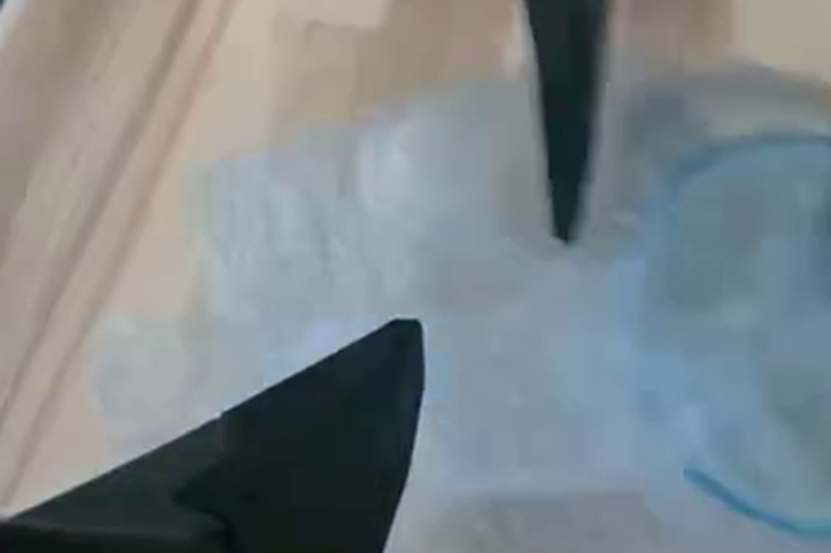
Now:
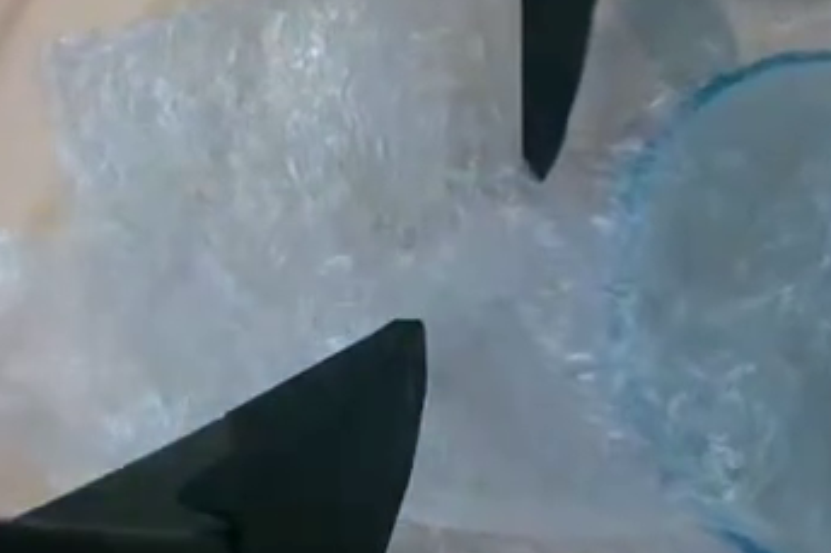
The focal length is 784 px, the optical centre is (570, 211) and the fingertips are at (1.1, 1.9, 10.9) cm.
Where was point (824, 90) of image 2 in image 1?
[779, 163]
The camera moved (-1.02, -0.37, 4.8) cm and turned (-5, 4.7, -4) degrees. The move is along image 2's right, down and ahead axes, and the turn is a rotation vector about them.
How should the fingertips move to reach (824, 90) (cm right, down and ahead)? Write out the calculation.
In image 1: (779, 163)
Lens distortion: small
Without the rotation = (779, 163) rotated by (5, -4.7, 4) degrees = (718, 108)
Parallax in x = 718 - 824 = -106 px
Pixels from centre = 718 - 570 = 148 px
Depth = (focal length * move right - pixels from centre * move ahead) / parallax = (784 * (-1.02) - 148 * 4.8) / (-106) = (-799.68 - 710.4) / (-106) = -1510.08 / (-106) = 14.2 cm
Right of the camera = (x - centre x) * depth / focal length = (824 - 570) * 14.2 / 784 = 4.6 cm
Down from the camera = (y - centre y) * depth / focal length = (90 - 211) * 14.2 / 784 = -2.2 cm
Offset = (right, down, depth) - fingertips = (4.6, -2.2, 14.2) - (1.1, 1.9, 10.9) = (3.5, -4.1, 3.3) cm
Between the fingers? no
